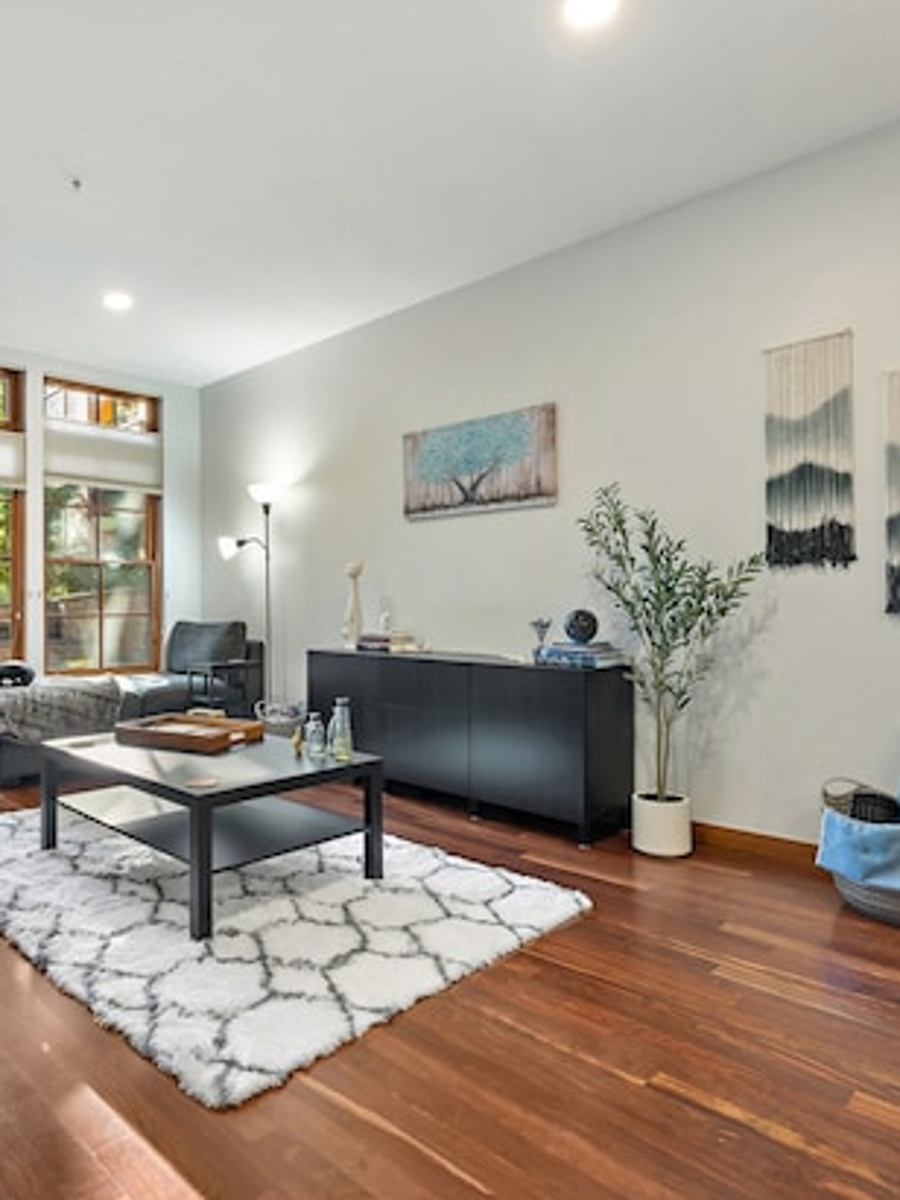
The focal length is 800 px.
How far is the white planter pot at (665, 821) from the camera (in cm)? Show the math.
Edges: (660, 795), (661, 858)
Actual size ≈ 26.2 cm
Size in the image = sqrt((661 - 660)^2 + (858 - 795)^2) = 63 px
Distance from the camera = focal length * actual size / size in the image = 800 * 26.2 / 63 = 332.7 cm
